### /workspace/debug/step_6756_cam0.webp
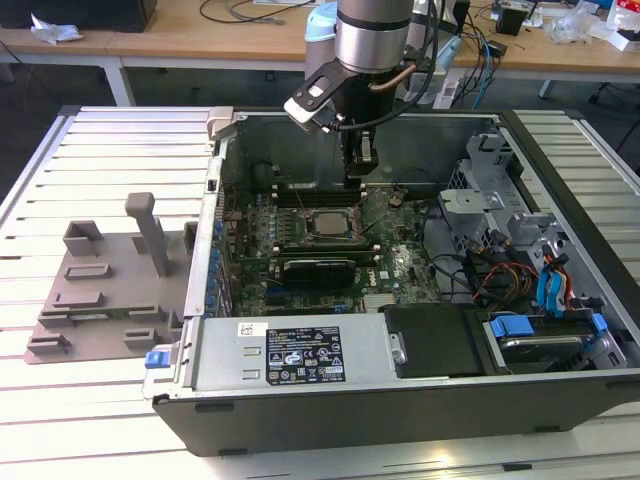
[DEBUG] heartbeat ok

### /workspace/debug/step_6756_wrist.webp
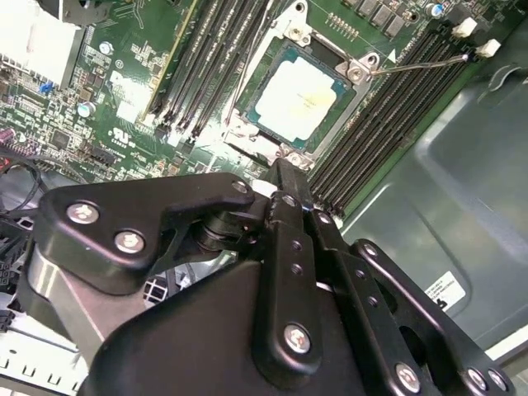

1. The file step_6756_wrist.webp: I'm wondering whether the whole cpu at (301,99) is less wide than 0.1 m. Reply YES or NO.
YES.
